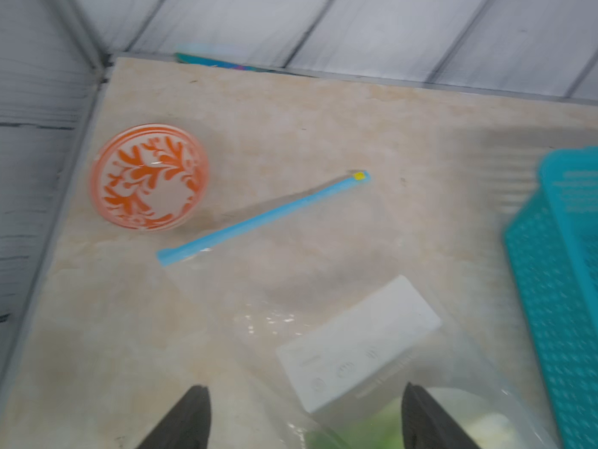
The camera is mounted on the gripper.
How far is the orange-patterned cup at pixel (149,176) from the spot at pixel (563,358)? Use millimeters. No need to be exact.
From the orange-patterned cup at pixel (149,176) to the spot at pixel (563,358) it is 457 mm.
Let me know the depth of the spot at pixel (43,89). Use millimeters. No need to be exact.
Measured from the camera, the spot at pixel (43,89) is 357 mm away.
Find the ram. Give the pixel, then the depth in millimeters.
The camera can't see the ram from here.
Point to a yellow slider, then give the depth in millimeters.
(358,176), 369 mm
